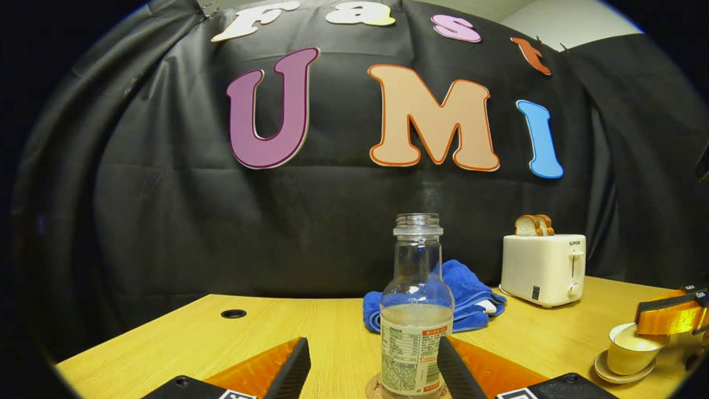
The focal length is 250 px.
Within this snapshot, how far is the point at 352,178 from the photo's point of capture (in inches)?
20.64

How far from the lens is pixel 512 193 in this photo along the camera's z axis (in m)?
0.544

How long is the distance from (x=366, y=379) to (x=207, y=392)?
0.206 m

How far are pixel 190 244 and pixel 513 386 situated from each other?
649mm

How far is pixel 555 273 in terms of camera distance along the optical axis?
1.073 feet

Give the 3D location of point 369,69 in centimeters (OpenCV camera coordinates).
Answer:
(3.1, -37.6, 54.5)

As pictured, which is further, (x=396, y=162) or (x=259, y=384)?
(x=396, y=162)

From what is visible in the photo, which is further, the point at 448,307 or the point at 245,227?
the point at 245,227

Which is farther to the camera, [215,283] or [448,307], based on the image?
[215,283]

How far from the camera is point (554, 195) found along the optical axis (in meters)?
0.554

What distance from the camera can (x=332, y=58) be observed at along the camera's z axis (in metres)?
0.552

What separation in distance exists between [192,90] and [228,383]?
0.760 meters

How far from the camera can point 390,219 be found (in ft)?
1.704

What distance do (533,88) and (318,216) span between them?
2.721 ft

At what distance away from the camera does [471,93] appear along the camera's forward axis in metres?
0.553

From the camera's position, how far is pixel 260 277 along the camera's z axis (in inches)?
20.04

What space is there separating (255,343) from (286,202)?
1.080 ft

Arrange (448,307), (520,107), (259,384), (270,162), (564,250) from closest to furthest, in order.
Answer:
(259,384)
(448,307)
(564,250)
(270,162)
(520,107)

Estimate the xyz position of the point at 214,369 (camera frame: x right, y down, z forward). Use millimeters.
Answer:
(-175, 215, 190)

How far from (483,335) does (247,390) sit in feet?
1.124

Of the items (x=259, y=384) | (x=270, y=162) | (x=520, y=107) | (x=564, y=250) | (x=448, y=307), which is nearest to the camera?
(x=259, y=384)

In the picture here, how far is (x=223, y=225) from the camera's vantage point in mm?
514

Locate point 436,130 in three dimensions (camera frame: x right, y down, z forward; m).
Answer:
(0.184, -0.187, 0.532)
